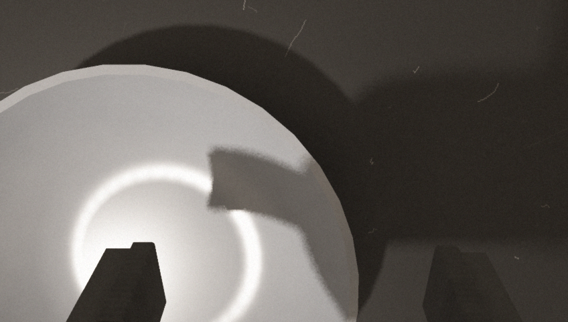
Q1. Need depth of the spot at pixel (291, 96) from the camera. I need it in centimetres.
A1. About 17.1 cm from the camera.

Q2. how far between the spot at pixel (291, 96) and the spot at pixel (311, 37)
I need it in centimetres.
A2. roughly 2.4 cm

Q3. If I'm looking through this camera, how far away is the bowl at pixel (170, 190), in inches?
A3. It's 6.8 in away.

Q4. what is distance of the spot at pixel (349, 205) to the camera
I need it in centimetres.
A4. About 17.7 cm.

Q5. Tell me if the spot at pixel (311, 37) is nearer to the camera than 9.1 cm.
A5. No

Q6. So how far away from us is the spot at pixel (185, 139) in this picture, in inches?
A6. Close to 6.4 in.

